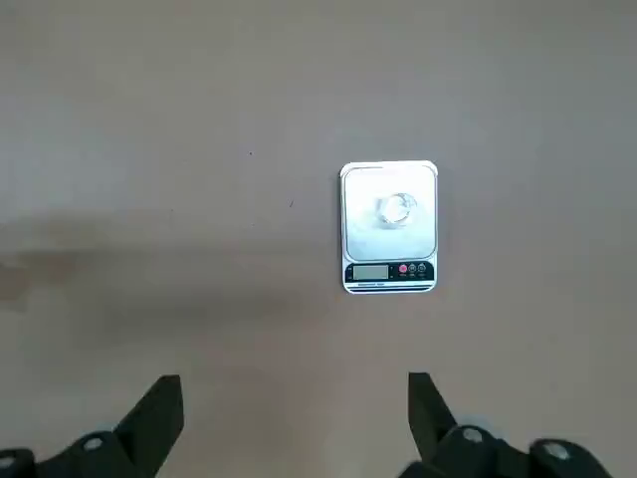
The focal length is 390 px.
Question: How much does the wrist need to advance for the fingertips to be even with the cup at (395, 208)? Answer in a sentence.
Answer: For the fingertips to be even with the cup at (395, 208), the arm must advance 42.8 cm.

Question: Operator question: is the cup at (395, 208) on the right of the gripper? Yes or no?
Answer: Yes.

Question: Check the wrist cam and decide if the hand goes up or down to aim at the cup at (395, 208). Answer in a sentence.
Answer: To line up on the cup at (395, 208), the camera view shows the gripper should go up.

